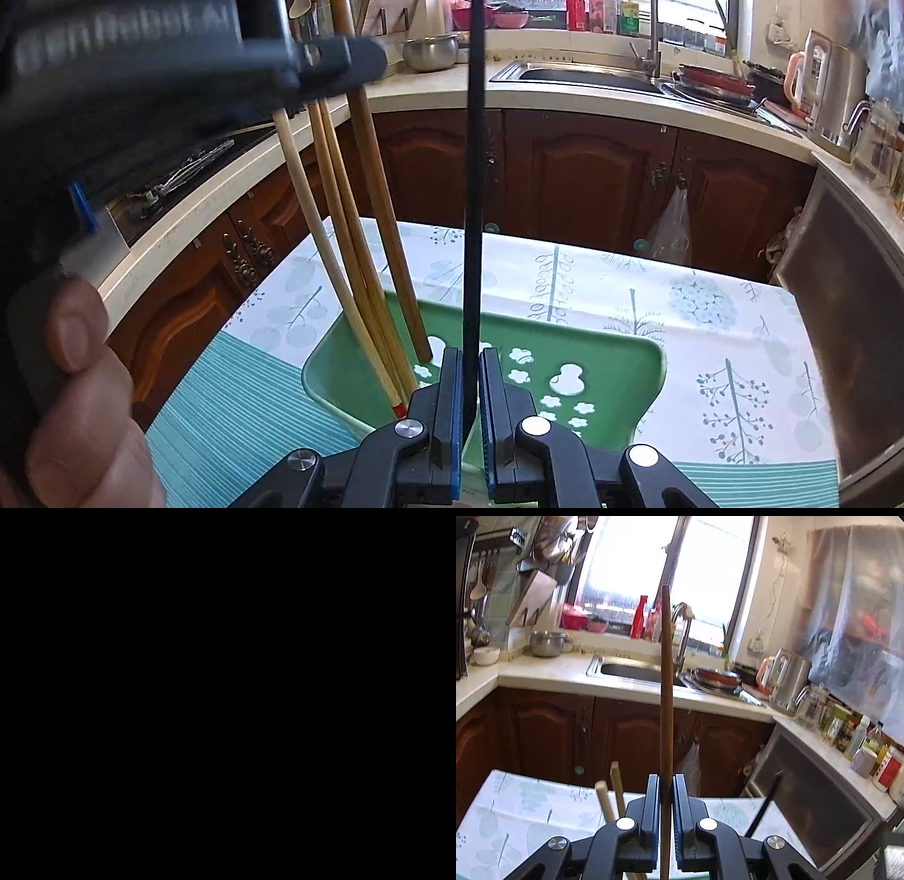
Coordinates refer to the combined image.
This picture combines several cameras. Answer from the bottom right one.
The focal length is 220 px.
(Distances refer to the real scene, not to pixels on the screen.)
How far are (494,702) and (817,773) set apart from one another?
1144 millimetres

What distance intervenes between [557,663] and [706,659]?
2.913 ft

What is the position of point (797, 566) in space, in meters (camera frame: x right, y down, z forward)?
(0.868, -0.985, 1.221)

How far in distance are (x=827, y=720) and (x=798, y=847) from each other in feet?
2.28

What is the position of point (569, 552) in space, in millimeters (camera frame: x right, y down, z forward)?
(-526, -769, 824)

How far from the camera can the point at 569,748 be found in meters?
0.70

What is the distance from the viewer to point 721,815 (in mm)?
407

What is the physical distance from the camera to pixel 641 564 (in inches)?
47.42

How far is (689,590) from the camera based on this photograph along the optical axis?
1.32 metres

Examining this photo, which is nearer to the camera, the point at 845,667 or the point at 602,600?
the point at 845,667

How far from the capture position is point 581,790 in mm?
362

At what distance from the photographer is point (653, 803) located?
88mm

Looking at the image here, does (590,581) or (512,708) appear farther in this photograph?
(590,581)

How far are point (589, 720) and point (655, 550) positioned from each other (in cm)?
117.1

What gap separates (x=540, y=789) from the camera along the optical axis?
32.2 centimetres

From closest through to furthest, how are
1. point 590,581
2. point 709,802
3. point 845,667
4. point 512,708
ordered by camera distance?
point 709,802
point 512,708
point 845,667
point 590,581

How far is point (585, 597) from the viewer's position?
1.18 meters
